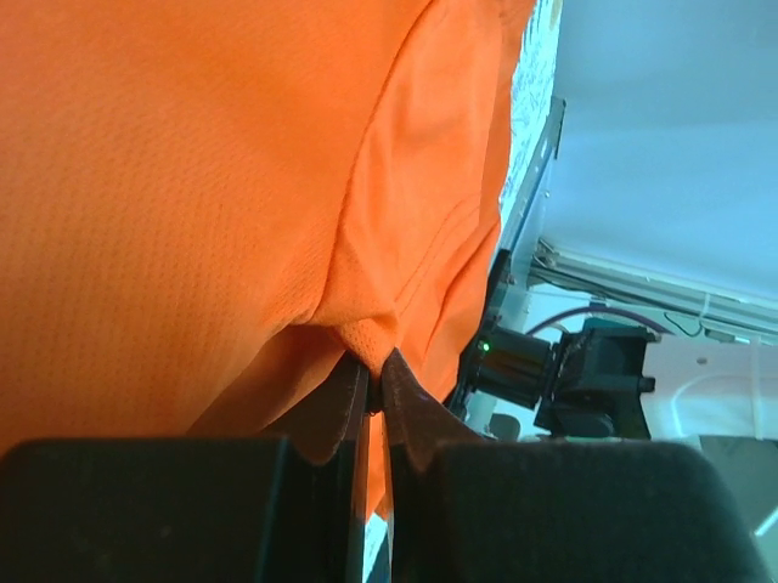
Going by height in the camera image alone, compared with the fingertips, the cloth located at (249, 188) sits higher.
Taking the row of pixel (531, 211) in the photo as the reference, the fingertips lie below it.
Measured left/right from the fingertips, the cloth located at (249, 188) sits 2.2 centimetres left.
